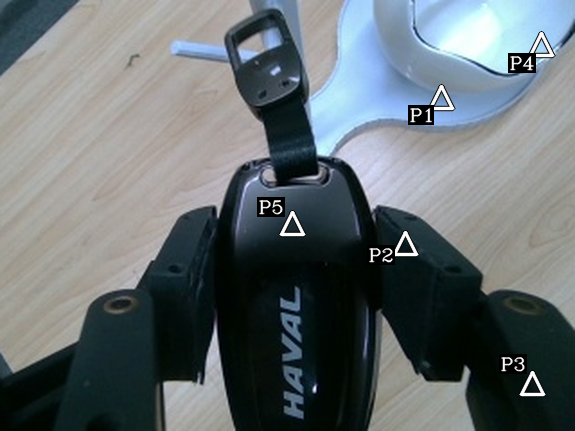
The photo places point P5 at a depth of 9.2 centimetres.
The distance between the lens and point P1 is 32.8 centimetres.
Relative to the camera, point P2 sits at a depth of 8.6 centimetres.
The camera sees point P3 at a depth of 5.5 centimetres.
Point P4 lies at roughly 27.8 centimetres from the camera.
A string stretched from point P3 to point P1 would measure 31.1 centimetres.
